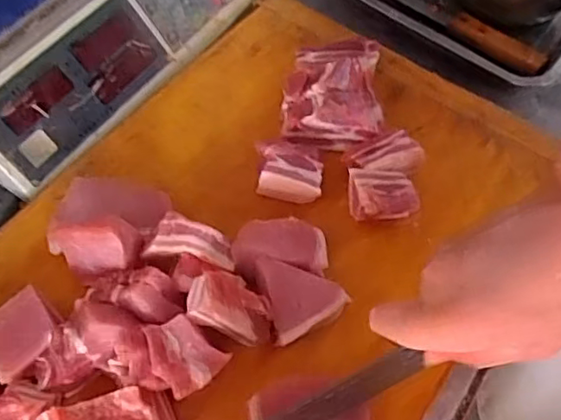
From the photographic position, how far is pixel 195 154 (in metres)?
0.531

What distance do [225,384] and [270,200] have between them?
0.160m

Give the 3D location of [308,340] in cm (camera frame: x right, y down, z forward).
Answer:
(2.1, 10.1, 44.9)

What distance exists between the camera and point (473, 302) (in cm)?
30.9

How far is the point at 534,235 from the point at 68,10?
429mm

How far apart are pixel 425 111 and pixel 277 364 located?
0.287 metres

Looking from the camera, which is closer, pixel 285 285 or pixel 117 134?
pixel 285 285

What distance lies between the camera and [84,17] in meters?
0.534

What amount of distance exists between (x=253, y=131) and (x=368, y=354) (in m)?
0.232

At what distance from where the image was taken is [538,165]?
538 millimetres

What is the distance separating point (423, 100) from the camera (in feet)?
1.904

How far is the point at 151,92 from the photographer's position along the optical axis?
22.25 inches

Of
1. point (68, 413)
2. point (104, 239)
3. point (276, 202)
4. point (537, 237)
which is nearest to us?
point (537, 237)

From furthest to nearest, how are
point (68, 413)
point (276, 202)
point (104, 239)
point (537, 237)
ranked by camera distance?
point (276, 202) → point (104, 239) → point (68, 413) → point (537, 237)

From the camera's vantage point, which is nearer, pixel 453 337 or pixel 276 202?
pixel 453 337

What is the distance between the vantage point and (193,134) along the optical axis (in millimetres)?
542

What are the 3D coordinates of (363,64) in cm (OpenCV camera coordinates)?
(7.6, -13.4, 54.3)

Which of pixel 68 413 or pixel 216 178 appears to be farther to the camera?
pixel 216 178

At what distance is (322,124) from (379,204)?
0.316 feet

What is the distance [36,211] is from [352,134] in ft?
0.905

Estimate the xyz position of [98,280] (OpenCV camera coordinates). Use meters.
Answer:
(-0.137, 0.053, 0.441)

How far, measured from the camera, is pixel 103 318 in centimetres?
39.6

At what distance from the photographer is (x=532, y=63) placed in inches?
24.84
